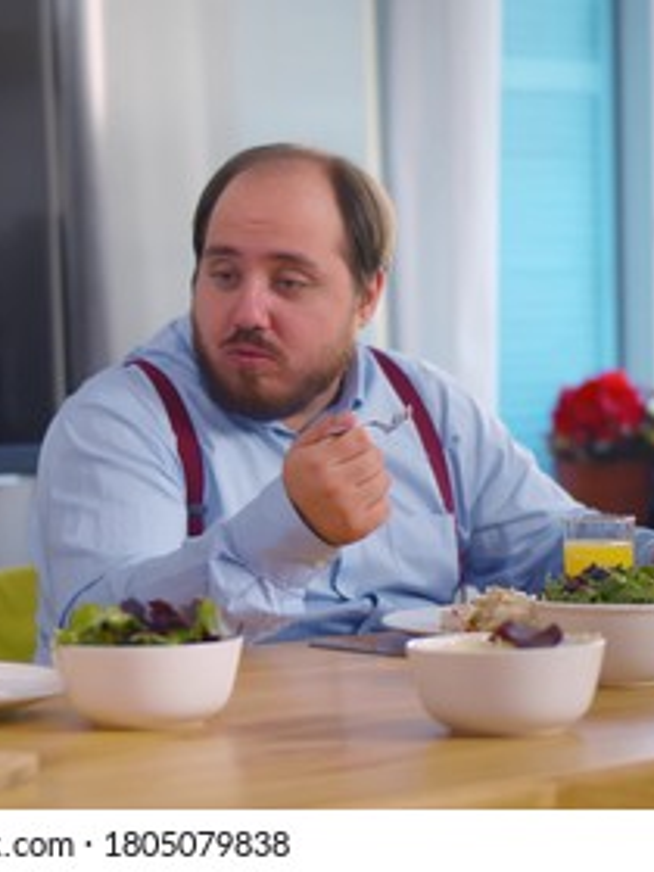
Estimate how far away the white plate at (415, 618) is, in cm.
235.5
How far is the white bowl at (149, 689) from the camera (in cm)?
180.0
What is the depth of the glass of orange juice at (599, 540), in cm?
238.5
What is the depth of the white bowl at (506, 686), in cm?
176.7
